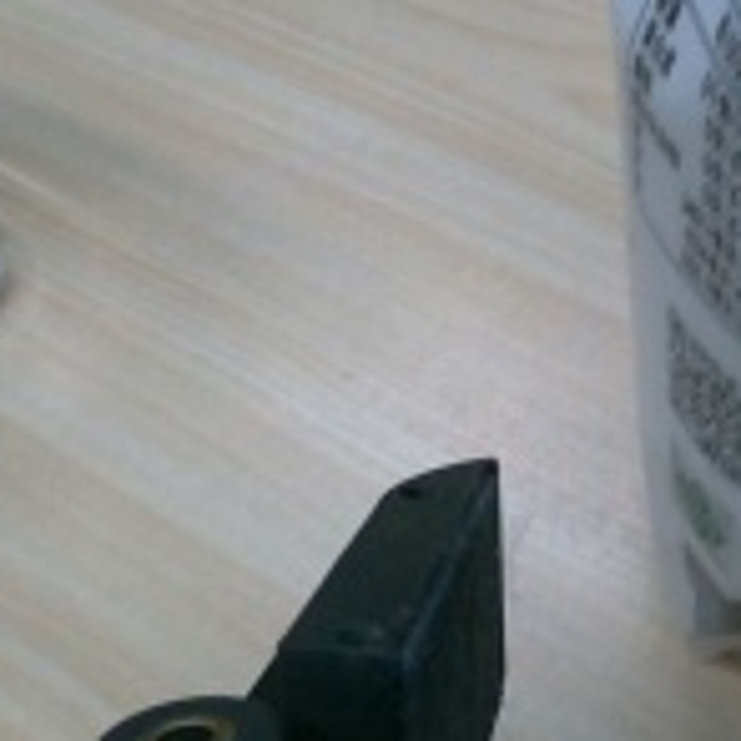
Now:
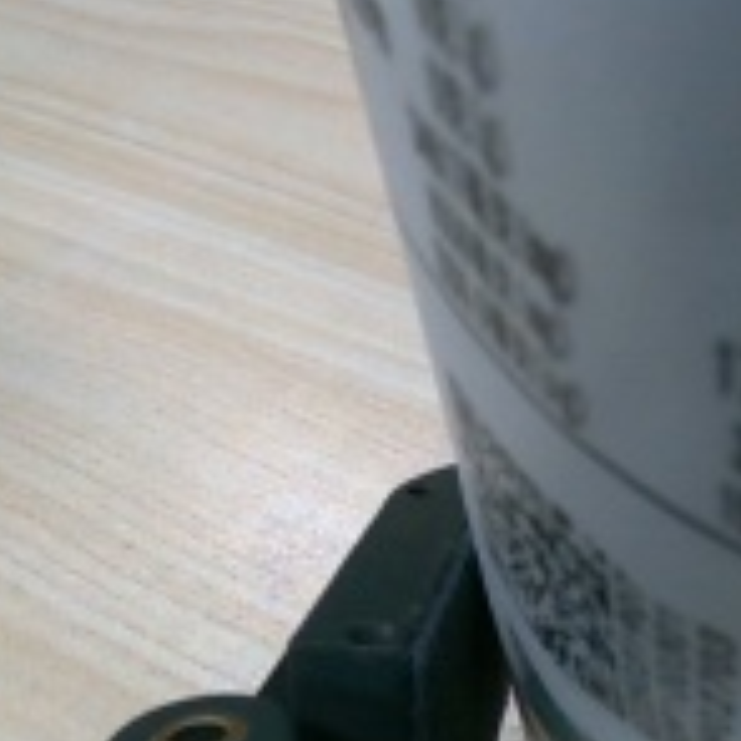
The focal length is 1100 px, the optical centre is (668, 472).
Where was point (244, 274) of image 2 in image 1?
[426, 177]
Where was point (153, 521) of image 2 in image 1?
[365, 359]
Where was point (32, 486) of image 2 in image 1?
[276, 326]
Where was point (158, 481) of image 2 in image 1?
[368, 330]
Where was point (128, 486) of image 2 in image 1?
[345, 332]
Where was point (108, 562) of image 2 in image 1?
[334, 385]
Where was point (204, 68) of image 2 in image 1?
out of view
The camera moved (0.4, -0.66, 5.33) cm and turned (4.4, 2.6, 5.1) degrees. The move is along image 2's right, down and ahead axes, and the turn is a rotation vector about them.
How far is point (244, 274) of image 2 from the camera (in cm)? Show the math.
In image 1: (426, 177)
Lens distortion: small
With the camera's turn undone = (426, 177) rotated by (-4.4, -2.6, -5.1) degrees = (356, 288)
Parallax in x = 356 - 244 = 112 px
Pixels from centre = 356 - 668 = -312 px
Depth = (focal length * move right - pixels from centre * move ahead) / parallax = (1100 * 0.4 - (-312) * 5.33) / 112 = (440 - (-1662.96)) / 112 = 2102.96 / 112 = 18.8 cm
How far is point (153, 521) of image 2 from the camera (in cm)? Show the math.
In image 1: (365, 359)
Lens distortion: small
With the camera's turn undone = (365, 359) rotated by (-4.4, -2.6, -5.1) degrees = (307, 473)
Parallax in x = 307 - 153 = 154 px
Pixels from centre = 307 - 668 = -361 px
Depth = (focal length * move right - pixels from centre * move ahead) / parallax = (1100 * 0.4 - (-361) * 5.33) / 154 = (440 - (-1924.13)) / 154 = 2364.13 / 154 = 15.4 cm
